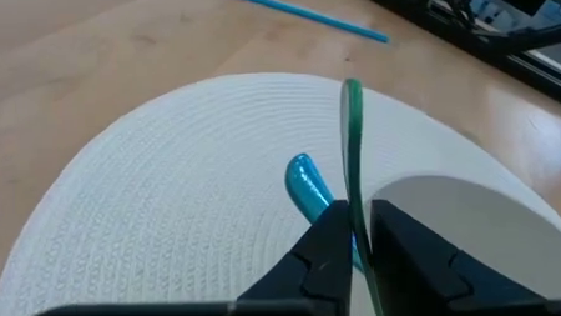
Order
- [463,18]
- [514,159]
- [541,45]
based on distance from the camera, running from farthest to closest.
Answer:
[463,18] → [541,45] → [514,159]

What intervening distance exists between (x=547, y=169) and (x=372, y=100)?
19.4 cm

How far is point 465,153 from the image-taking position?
0.337 meters

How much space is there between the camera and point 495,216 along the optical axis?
0.188 meters

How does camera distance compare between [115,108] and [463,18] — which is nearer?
[115,108]

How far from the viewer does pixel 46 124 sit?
22.4cm

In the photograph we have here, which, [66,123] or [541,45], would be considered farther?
[541,45]

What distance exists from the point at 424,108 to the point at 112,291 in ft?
1.002

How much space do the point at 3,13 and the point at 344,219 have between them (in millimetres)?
286

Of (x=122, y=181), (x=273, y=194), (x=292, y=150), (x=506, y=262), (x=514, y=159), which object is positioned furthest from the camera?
(x=514, y=159)

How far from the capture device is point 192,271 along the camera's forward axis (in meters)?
0.191

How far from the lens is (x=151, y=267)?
0.186m

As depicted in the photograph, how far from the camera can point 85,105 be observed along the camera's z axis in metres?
0.242

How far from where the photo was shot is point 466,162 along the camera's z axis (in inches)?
12.86

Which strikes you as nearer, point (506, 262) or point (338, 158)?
point (506, 262)

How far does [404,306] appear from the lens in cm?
7.6

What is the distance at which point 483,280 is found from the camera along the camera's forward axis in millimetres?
61

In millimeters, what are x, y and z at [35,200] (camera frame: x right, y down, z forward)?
(-110, 19, 193)

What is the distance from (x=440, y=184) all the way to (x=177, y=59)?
208 mm

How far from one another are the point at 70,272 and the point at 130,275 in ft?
0.074

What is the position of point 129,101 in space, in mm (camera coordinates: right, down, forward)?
(-92, -35, 255)

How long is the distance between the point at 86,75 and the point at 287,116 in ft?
0.428

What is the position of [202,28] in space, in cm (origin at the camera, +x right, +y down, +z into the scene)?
(-6.4, -10.9, 34.1)
